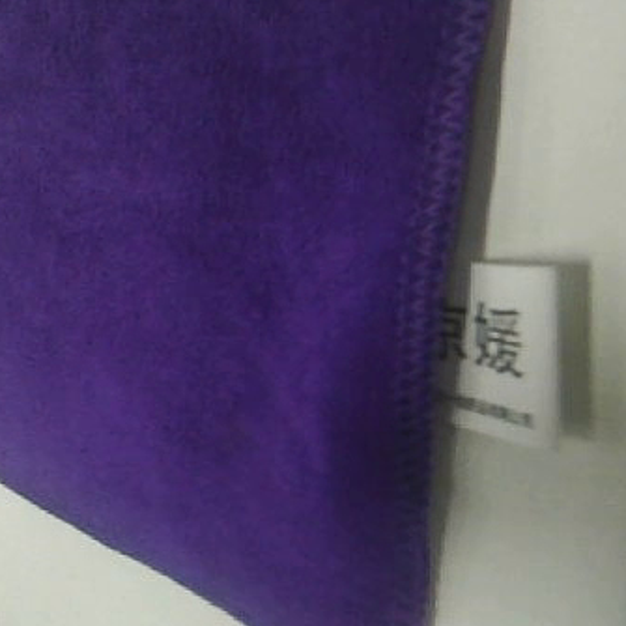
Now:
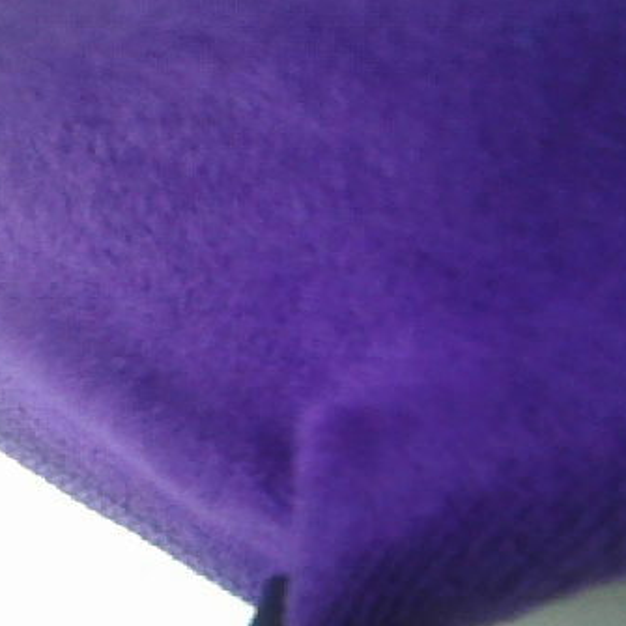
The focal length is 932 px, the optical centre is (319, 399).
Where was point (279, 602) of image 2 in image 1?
on the gripper
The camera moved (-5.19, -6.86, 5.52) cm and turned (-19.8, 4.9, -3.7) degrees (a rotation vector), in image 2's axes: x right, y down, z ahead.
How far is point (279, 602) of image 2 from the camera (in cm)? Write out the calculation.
Match in image 1: it moves with the camera, so can't triangulate
Depth ≈ 10.6 cm
